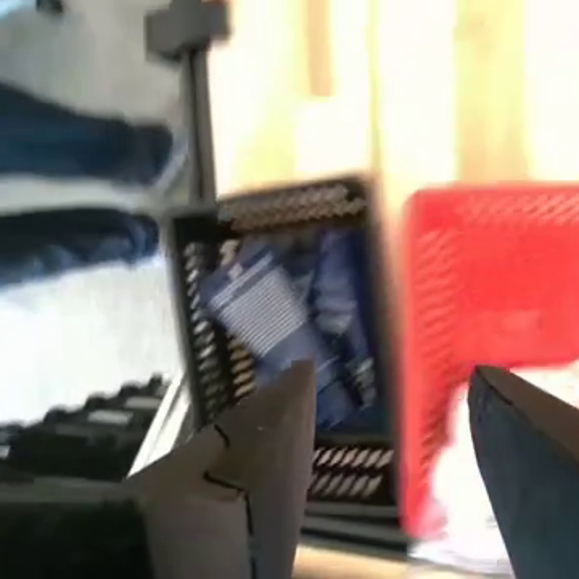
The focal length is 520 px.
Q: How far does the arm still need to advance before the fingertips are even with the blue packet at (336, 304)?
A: 15.2 centimetres
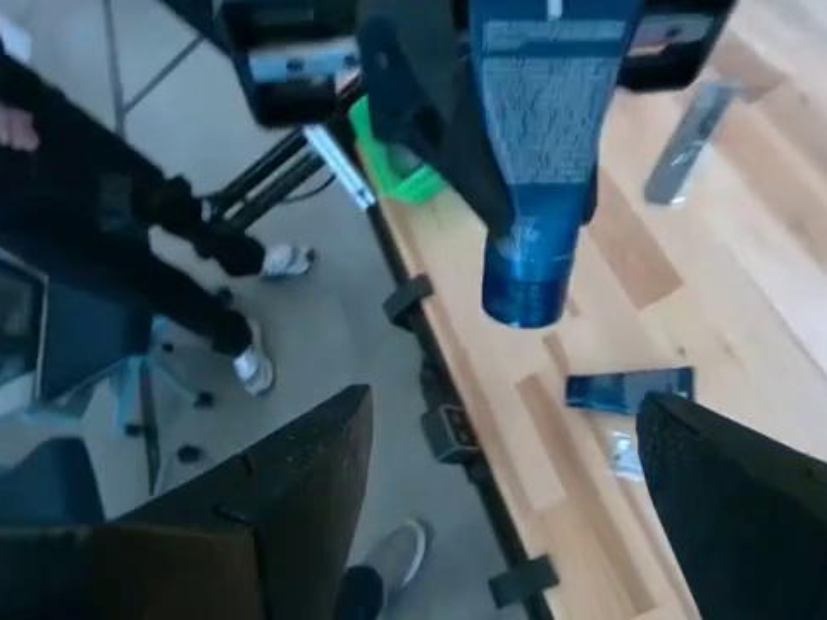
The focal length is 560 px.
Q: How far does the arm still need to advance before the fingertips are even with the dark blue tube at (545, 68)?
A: 6.7 centimetres
